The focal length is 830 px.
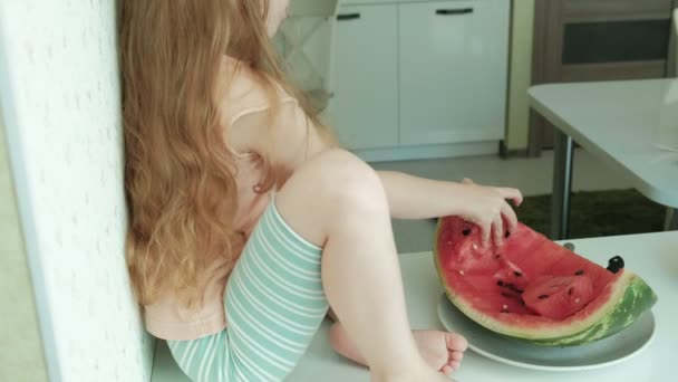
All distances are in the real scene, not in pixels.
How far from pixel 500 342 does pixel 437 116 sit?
2.35 m

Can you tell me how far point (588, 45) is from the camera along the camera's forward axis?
10.8ft

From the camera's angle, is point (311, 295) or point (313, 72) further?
point (313, 72)

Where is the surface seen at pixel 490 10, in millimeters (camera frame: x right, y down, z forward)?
(571, -681, 3152)

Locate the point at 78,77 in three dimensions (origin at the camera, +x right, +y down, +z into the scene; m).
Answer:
(-0.19, -0.08, 0.62)

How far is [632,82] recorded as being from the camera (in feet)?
5.73

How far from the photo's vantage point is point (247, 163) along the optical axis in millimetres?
1017

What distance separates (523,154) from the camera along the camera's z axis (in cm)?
339

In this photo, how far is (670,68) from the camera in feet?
10.9

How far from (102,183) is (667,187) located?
829mm

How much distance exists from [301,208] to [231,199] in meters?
0.16

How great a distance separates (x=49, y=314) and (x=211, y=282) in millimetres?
480

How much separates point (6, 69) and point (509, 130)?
3029 millimetres

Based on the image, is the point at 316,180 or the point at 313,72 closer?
the point at 316,180

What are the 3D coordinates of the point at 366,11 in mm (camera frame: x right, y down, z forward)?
(101, -662, 3086)

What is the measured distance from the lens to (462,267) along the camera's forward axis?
3.63 feet

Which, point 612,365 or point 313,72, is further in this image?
point 313,72

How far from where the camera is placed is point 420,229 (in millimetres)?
2693

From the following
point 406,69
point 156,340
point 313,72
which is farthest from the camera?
point 406,69

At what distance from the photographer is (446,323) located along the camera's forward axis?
106 cm

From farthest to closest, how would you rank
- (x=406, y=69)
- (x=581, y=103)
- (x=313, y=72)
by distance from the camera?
(x=406, y=69), (x=313, y=72), (x=581, y=103)

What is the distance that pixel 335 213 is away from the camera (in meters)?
0.85

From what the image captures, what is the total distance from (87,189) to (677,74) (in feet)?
10.1
